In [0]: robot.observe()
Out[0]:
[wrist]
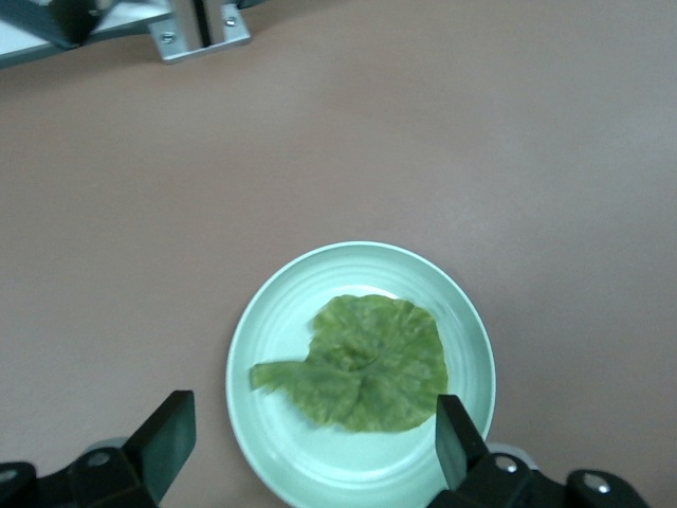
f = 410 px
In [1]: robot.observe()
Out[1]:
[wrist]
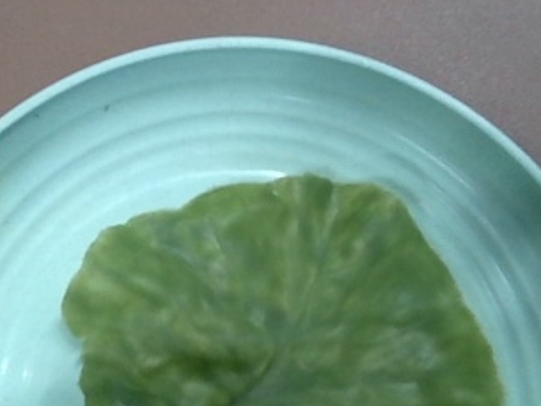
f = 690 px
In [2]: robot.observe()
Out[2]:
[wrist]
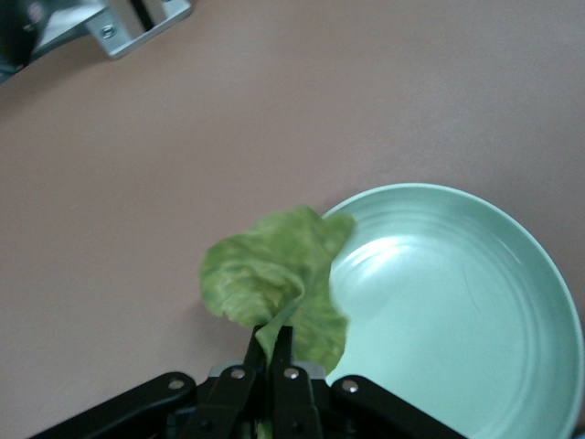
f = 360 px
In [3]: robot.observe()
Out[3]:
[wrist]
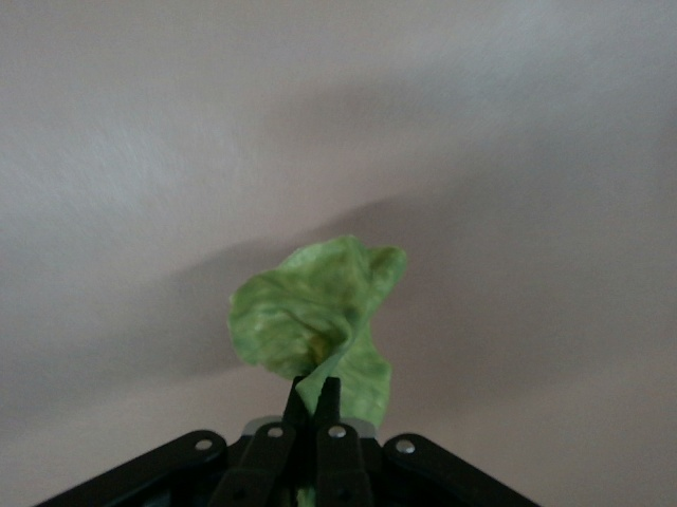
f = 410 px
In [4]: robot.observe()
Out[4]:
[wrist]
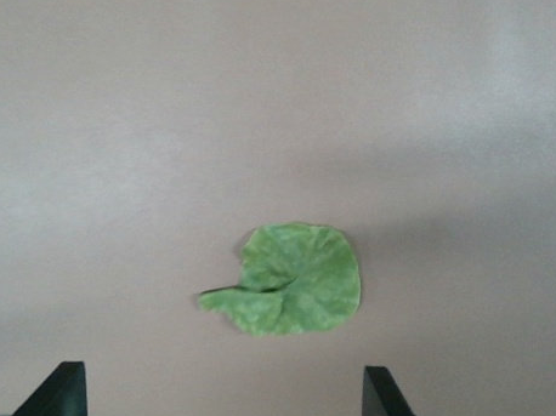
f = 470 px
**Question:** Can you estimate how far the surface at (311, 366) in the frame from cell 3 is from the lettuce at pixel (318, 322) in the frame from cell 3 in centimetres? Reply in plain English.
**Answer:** ~1.7 cm

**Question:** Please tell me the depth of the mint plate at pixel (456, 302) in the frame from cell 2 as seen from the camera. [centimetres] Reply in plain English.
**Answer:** It's 23.7 cm away.

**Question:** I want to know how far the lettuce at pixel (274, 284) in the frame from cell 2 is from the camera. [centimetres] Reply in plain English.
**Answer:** Roughly 16.0 cm.

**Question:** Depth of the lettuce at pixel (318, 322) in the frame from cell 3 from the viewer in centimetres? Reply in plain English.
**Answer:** Estimated at 16.0 cm.

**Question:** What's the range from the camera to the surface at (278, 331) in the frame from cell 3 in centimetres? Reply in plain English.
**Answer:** 16.1 cm.

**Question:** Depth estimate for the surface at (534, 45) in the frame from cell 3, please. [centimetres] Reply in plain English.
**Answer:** I'd say 27.5 cm.

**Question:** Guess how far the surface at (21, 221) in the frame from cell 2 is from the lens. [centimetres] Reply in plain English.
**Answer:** I'd say 26.1 cm.

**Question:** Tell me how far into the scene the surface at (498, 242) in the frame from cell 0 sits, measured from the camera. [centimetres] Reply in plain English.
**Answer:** Depth: 37.7 cm.

